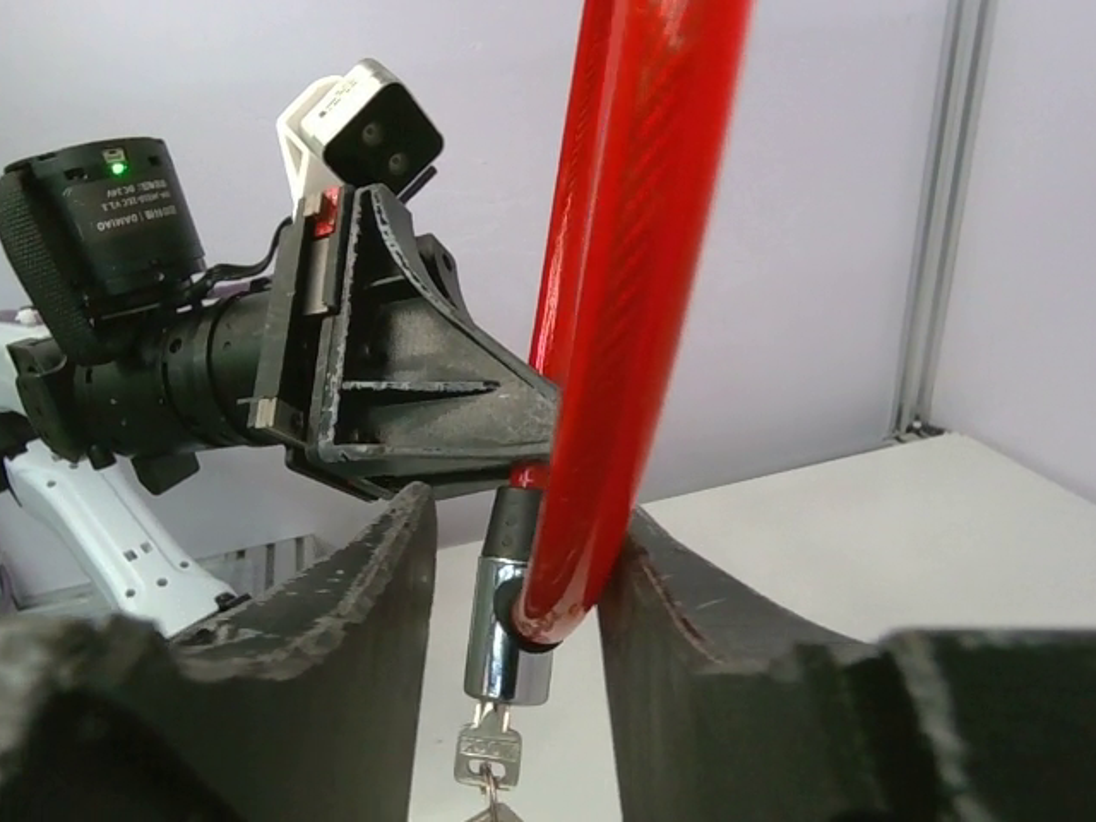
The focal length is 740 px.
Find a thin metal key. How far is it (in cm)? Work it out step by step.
Pixel: (490, 744)
Edges: (457, 742), (521, 752)
Apparent size = √((521 − 457)² + (752 − 742)²) = 65 px
True size ≈ 1.8 cm
Distance from the camera = focal length × true size ÷ apparent size = 740 × 1.8 ÷ 65 = 20.5 cm
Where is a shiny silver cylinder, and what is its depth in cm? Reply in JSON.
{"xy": [506, 672], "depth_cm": 19.7}
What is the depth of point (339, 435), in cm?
22.1
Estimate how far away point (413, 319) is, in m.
0.239
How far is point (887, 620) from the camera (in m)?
0.585
